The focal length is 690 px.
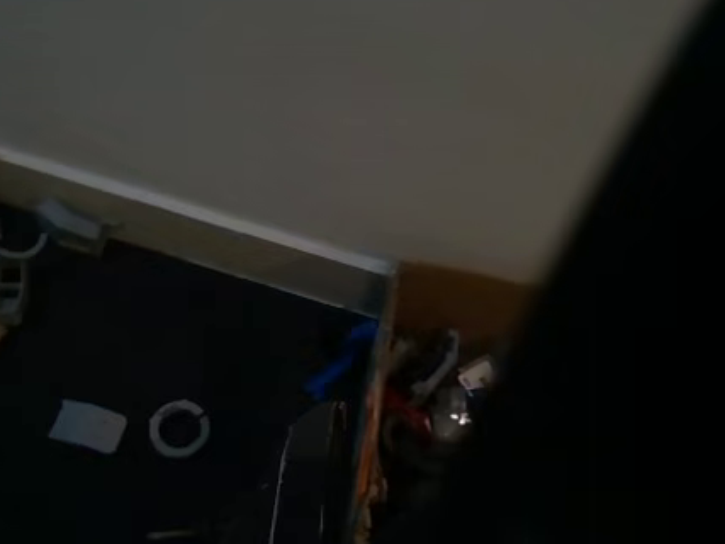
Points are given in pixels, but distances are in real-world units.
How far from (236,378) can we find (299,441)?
1.980 ft

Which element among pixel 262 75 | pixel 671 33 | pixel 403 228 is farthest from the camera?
pixel 403 228

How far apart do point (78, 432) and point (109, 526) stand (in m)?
0.09

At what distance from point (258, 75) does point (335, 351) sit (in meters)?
0.30

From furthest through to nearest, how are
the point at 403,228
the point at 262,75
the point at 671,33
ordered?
the point at 403,228 → the point at 262,75 → the point at 671,33

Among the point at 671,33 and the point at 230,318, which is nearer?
the point at 671,33

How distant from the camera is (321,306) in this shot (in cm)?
74.1

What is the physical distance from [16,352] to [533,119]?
20.49 inches

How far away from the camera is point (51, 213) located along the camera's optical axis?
0.72m

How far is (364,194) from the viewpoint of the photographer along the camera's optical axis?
0.61m

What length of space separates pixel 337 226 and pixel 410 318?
0.11m

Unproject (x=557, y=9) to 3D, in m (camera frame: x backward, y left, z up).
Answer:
(-0.431, -0.120, 0.161)

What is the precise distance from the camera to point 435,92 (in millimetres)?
503

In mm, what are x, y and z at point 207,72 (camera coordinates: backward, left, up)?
(-546, 122, 156)

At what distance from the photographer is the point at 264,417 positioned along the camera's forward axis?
0.66 m

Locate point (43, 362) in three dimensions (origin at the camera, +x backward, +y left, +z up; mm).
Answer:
(-661, 309, -88)

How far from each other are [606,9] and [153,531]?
52.8 centimetres

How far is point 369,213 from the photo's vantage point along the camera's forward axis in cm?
62.9

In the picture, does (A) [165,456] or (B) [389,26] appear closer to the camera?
(B) [389,26]

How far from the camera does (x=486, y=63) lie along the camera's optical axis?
47.4cm

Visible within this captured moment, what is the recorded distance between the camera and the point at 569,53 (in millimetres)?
452

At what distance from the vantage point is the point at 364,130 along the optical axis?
0.55 m

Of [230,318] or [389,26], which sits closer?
[389,26]
